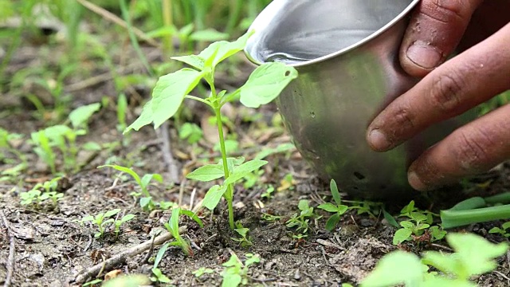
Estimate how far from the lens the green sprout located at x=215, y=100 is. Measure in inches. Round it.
about 15 in
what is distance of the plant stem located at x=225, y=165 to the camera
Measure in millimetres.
about 395 mm
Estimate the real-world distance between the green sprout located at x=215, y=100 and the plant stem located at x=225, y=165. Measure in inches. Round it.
about 1 in
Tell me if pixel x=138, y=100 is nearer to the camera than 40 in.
yes
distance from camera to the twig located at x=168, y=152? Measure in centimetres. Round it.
about 53 cm
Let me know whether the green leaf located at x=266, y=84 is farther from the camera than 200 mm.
yes
